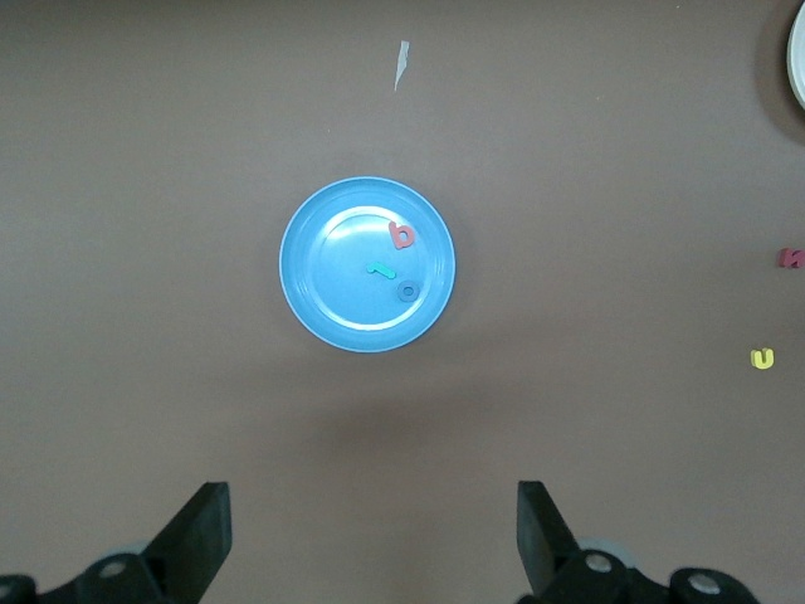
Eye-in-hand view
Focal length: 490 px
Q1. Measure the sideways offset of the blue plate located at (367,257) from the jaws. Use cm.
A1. Estimate: 3.5 cm to the left.

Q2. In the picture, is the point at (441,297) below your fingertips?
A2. No.

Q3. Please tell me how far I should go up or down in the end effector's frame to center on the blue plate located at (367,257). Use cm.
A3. Go 8.5 cm up.

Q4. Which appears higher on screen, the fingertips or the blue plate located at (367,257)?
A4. In the image, the blue plate located at (367,257) appears higher than the fingertips.

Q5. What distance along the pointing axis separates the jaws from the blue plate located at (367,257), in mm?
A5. I'd say 411 mm.

